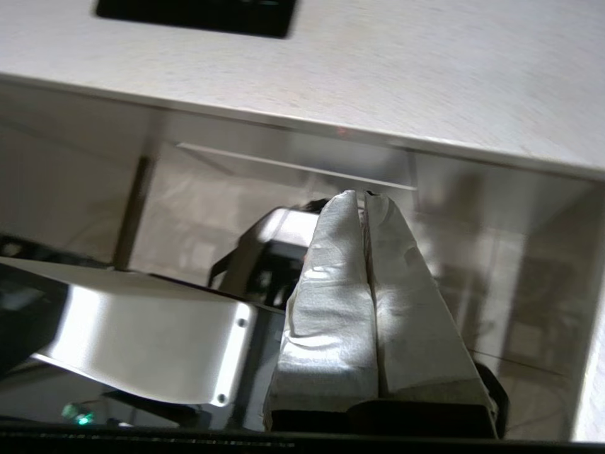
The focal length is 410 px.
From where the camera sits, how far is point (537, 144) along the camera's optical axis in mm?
398

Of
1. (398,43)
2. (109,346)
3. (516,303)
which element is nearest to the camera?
(109,346)

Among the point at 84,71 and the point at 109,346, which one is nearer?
the point at 109,346

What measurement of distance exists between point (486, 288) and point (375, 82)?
0.881 metres

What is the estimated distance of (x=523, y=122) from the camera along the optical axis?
40.4cm

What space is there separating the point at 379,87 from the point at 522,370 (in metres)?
0.996

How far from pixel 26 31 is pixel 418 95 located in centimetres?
61.6

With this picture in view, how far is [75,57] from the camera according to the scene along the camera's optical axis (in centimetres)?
61.2

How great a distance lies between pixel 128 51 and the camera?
0.580 m

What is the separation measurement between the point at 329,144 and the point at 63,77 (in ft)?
1.355

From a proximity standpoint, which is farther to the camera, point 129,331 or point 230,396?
point 230,396

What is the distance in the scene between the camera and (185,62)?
0.546 m

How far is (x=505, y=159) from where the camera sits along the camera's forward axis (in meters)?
0.421

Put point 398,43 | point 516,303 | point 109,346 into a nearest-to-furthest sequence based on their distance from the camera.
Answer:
1. point 109,346
2. point 398,43
3. point 516,303

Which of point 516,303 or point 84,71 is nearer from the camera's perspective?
point 84,71

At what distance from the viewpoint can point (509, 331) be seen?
3.658 ft

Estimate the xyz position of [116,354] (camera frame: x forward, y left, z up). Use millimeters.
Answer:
(329, 148, -101)

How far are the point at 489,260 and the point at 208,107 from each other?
0.921 m

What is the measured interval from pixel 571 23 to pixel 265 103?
1.108ft

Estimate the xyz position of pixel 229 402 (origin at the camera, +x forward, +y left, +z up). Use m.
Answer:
(0.483, 0.086, -0.207)

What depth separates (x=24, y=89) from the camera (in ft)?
2.236

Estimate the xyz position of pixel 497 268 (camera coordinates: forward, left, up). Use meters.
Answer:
(1.129, -0.551, -0.118)

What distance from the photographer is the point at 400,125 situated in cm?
44.5
